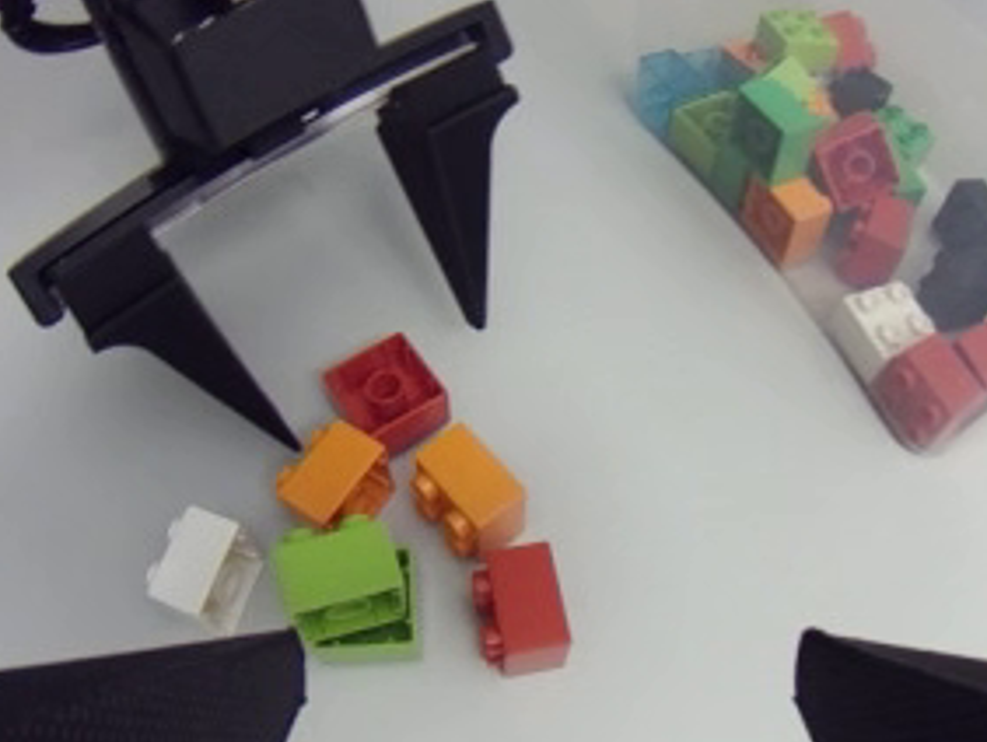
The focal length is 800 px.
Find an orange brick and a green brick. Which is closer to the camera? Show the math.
Orange brick: at (330, 484), depth ~ 23.3 cm
Green brick: at (337, 575), depth ~ 19.6 cm
Compare the depths: 19.6 < 23.3
Closer: green brick
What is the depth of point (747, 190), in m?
0.318
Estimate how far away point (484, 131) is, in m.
0.226
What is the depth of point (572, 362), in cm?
29.7
